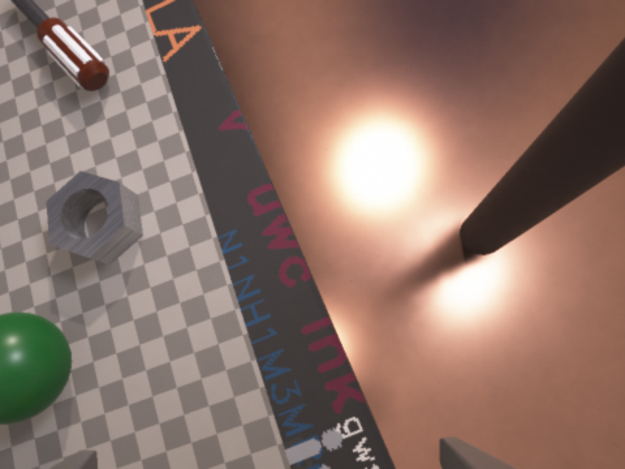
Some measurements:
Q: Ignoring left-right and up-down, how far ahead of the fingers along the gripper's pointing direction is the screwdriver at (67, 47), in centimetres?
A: 12.0 centimetres
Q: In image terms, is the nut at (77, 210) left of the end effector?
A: yes
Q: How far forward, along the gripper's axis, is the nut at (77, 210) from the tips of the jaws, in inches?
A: 4.0 inches
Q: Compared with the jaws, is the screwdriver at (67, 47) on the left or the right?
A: left
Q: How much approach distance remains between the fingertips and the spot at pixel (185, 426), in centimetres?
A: 7.3 centimetres
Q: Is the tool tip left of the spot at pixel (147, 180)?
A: no
